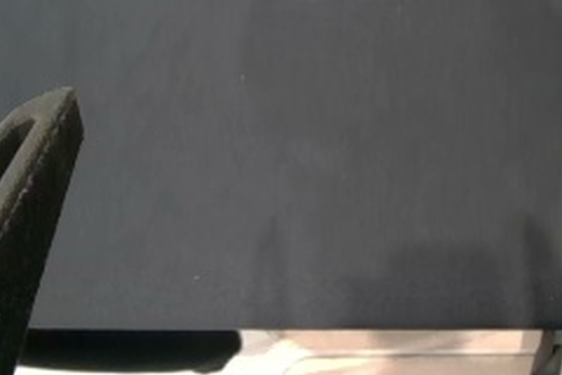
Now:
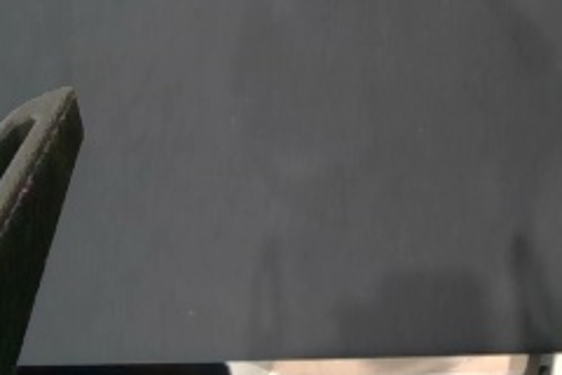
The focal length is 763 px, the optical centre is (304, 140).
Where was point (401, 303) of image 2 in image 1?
[414, 274]
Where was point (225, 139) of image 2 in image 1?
[236, 102]
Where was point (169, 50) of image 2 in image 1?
[179, 9]
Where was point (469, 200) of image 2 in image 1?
[487, 169]
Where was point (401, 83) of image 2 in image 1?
[419, 46]
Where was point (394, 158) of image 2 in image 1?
[410, 124]
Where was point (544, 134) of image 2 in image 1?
out of view
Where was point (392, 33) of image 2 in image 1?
out of view
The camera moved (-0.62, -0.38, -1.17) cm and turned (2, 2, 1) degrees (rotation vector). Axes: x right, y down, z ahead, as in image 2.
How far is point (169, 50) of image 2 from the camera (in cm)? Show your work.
Match in image 1: (179, 9)
Lens distortion: small
With the camera's turn undone = (179, 9) rotated by (-2, -2, -1) degrees = (150, 38)
Disparity in x = 150 − 169 = -19 px
Pixels from centre = 150 − 304 = -154 px
Depth = (focal length × move right − pixels from centre × move ahead) ÷ disparity = (763 × (-0.62) − (-154) × (-1.17)) ÷ (-19) = (-473.06 − 180.18) ÷ (-19) = -653.24 ÷ (-19) = 34.4 cm
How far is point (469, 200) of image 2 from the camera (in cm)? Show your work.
Match in image 1: (487, 169)
Lens distortion: small
With the camera's turn undone = (487, 169) rotated by (-2, -2, -1) degrees = (460, 192)
Disparity in x = 460 − 469 = -9 px, too small to triangulate
Depth ≈ 31.4 cm
